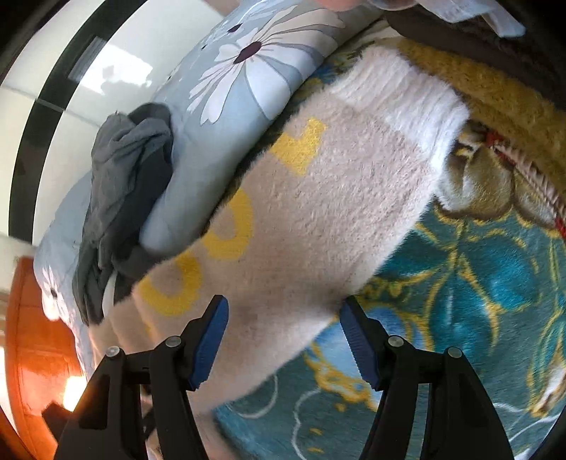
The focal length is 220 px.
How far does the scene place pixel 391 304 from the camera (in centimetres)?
10.4

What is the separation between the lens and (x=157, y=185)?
0.19 m

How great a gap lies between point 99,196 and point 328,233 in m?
0.24

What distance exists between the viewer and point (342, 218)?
0.12 meters

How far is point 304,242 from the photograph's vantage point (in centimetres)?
12.5

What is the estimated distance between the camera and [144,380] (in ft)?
0.18

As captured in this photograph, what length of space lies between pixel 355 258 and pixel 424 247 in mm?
40

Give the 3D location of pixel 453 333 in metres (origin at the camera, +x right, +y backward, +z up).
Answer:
(0.088, -0.079, -0.047)

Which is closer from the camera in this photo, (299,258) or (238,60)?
(299,258)

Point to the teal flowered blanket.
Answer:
[478, 283]

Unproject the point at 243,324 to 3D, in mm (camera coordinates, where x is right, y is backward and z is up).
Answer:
(-25, -128, -52)

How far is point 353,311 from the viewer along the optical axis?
3.66 inches

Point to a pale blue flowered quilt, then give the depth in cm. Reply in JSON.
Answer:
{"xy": [255, 71], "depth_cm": 14.9}

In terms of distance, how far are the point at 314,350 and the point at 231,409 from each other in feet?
0.35

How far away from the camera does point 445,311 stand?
0.278 ft

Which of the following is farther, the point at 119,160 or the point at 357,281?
the point at 119,160

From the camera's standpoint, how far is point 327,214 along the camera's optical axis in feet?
0.39

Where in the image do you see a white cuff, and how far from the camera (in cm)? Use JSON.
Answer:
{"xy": [407, 92], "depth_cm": 10.0}

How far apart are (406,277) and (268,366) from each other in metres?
0.10

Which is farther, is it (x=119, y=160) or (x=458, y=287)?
(x=119, y=160)
